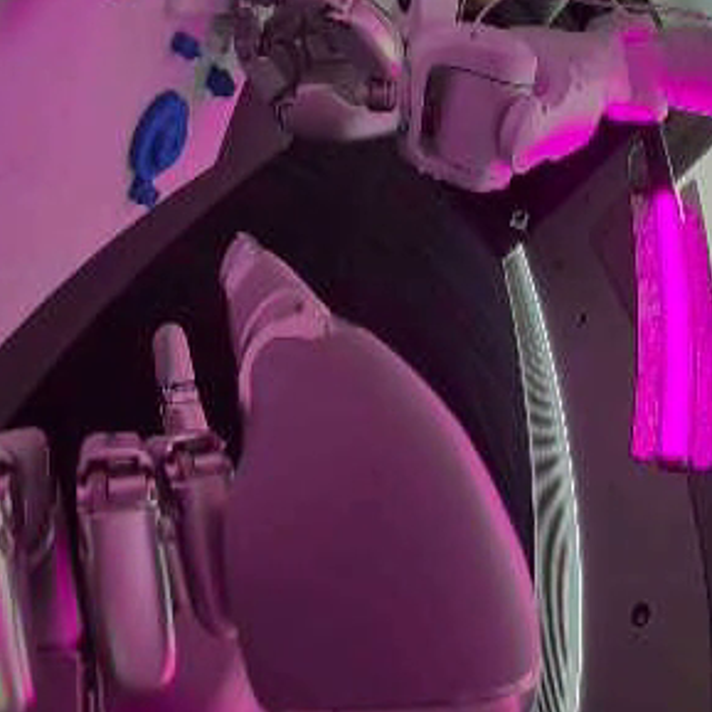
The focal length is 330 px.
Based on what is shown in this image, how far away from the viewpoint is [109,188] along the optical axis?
193 millimetres

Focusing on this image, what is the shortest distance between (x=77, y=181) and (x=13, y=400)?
0.573ft

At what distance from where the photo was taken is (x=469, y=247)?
2.14 m

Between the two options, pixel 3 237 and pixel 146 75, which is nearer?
pixel 3 237

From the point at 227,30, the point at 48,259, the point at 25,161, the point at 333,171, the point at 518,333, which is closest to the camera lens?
the point at 25,161

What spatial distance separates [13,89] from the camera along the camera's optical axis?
2.91 inches

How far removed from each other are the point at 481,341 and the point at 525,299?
822 millimetres

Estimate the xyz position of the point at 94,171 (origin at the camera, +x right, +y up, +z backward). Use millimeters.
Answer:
(-166, 107, -165)

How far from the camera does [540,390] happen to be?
1.74 meters

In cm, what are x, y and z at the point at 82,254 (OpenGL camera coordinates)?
(-20.8, 7.2, -19.9)

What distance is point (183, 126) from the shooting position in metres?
0.22

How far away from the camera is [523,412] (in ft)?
5.63

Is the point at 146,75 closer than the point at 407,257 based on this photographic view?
Yes

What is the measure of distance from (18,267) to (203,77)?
197mm

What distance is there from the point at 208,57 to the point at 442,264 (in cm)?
160.1

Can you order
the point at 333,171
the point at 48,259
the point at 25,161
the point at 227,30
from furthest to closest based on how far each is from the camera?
the point at 333,171
the point at 227,30
the point at 48,259
the point at 25,161

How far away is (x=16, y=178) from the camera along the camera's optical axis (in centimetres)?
10.0

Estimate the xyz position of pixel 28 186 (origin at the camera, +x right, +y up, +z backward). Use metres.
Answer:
(-0.166, 0.082, -0.112)

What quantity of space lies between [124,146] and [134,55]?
0.06m

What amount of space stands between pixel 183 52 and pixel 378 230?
129.1 cm

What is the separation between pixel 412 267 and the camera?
4.866 ft

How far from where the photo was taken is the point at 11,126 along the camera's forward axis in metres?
0.08

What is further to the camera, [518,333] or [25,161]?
[518,333]
